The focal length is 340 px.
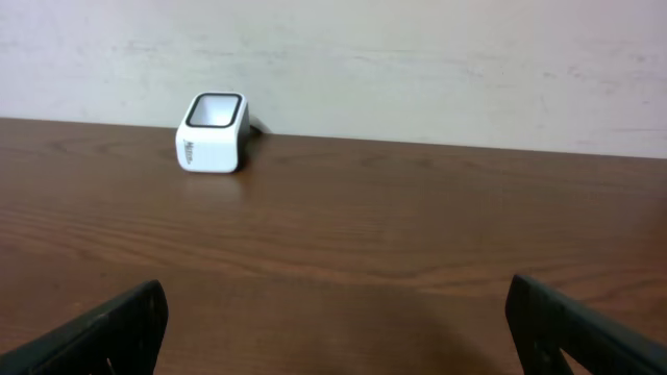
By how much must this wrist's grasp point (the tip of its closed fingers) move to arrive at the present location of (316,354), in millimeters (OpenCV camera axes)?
(-11, 95, 163)

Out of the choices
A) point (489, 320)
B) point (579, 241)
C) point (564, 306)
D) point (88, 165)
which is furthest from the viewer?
point (88, 165)

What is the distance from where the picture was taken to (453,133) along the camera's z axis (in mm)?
568

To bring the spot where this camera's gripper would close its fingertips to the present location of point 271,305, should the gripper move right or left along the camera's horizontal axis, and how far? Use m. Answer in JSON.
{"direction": "left", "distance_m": 0.051}

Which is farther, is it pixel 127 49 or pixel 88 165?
pixel 127 49

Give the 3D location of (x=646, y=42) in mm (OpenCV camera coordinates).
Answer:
(445, -203, 473)

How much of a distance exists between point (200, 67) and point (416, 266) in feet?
1.54

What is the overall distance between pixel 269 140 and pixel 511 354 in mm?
464

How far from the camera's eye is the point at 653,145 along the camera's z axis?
54.3cm

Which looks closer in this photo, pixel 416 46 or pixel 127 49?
pixel 416 46

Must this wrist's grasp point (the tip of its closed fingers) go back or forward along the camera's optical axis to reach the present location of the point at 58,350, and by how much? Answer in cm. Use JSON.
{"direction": "back", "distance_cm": 3.0}

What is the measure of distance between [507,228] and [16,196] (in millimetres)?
611

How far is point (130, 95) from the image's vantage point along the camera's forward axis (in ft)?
1.98

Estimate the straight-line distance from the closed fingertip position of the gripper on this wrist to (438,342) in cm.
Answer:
21.7

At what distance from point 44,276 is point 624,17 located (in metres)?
0.76

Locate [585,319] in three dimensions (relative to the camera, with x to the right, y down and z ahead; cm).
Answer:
(5.0, 2.6, 6.6)

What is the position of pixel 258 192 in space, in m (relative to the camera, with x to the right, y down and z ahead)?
(-0.095, 0.008, 0.450)

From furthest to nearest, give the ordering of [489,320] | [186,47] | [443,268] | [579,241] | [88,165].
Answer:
1. [186,47]
2. [88,165]
3. [579,241]
4. [443,268]
5. [489,320]

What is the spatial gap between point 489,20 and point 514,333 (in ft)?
1.67

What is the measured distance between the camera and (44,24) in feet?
1.84

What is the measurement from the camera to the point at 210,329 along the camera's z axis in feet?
0.90

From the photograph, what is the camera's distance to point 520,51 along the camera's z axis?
494mm

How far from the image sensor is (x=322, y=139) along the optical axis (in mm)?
601

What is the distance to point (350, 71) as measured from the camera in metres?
0.54

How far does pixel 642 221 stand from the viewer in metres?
0.42

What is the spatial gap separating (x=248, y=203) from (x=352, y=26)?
304 mm

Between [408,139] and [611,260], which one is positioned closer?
[611,260]
